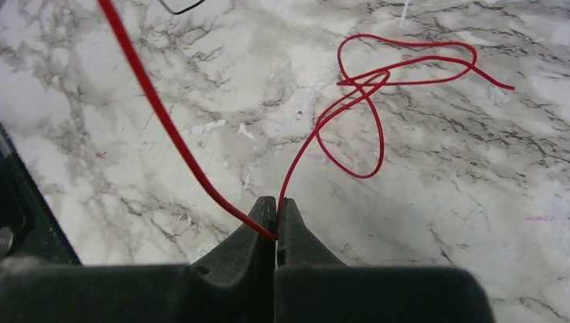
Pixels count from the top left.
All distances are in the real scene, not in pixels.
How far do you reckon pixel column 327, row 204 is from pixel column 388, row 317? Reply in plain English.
distance from pixel column 327, row 204 to pixel column 388, row 317 is roughly 178 millimeters

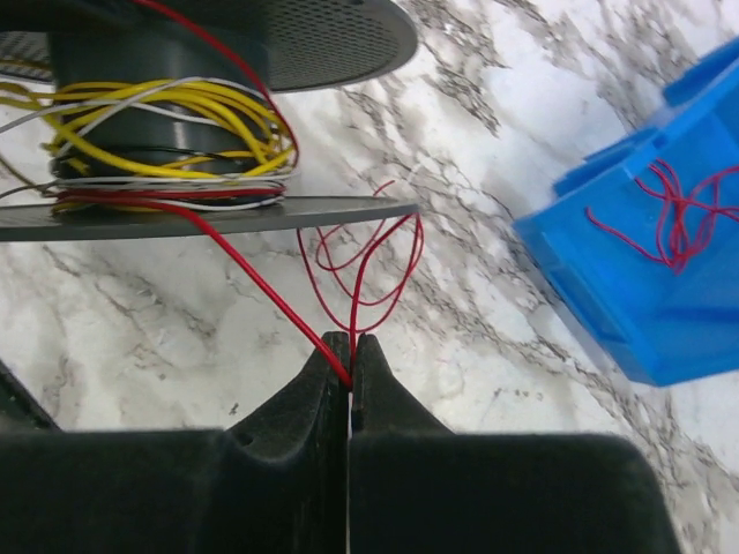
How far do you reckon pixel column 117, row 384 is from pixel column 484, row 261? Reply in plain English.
distance from pixel column 117, row 384 to pixel column 484, row 261 is roughly 278 millimeters

